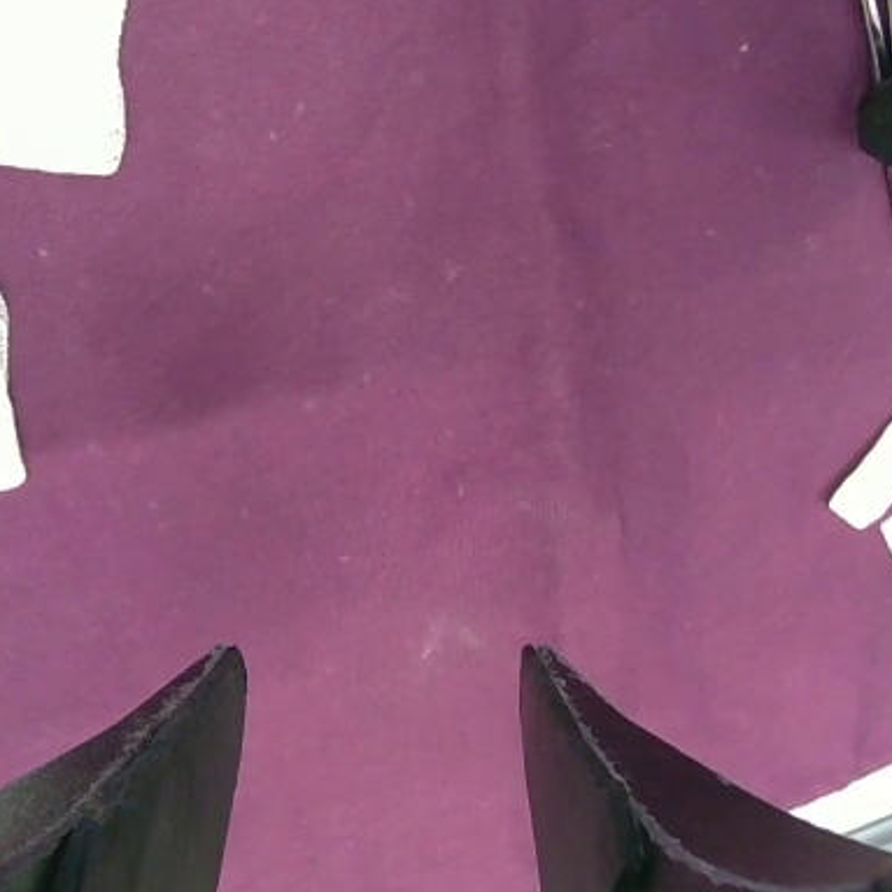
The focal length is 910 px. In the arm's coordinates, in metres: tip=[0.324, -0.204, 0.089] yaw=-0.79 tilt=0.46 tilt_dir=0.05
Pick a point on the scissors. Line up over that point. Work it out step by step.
Scissors: at (888, 36)
Going straight down, the gripper lands at: (295, 468)
Offset right in the image ≈ 0.142 m
Offset up in the image ≈ 0.090 m
Image right, in the arm's axes = (cos(yaw), sin(yaw)) = (cos(-0.79), sin(-0.79)) = (0.704, -0.710)
Image up, in the arm's axes = (-sin(yaw), cos(yaw)) = (0.710, 0.704)
Move = offset right * image right + offset up * image up = 0.142 * (0.704, -0.710) + 0.090 * (0.710, 0.704) = (0.164, -0.037) m
Target = tip + move = (0.324, -0.204) + (0.164, -0.037) = (0.488, -0.241) m
Length of the move = sqrt(0.164^2 + (-0.037)^2) = 0.168 m
Lined up to begin with (within 0.02 m)? 0.168 >= 0.02, so no
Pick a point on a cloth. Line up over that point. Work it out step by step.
Cloth: at (490, 308)
Going straight down, the gripper lands at: (295, 468)
Offset right in the image ≈ 0.047 m
Offset up in the image ≈ 0.033 m
Image right, in the arm's axes = (cos(yaw), sin(yaw)) = (cos(-0.79), sin(-0.79)) = (0.704, -0.710)
Image up, in the arm's axes = (-sin(yaw), cos(yaw)) = (0.710, 0.704)
Move = offset right * image right + offset up * image up = 0.047 * (0.704, -0.710) + 0.033 * (0.710, 0.704) = (0.057, -0.010) m
Target = tip + move = (0.324, -0.204) + (0.057, -0.010) = (0.381, -0.214) m
Length of the move = sqrt(0.057^2 + (-0.010)^2) = 0.058 m
Lined up to begin with (within 0.02 m)? 0.058 >= 0.02, so no
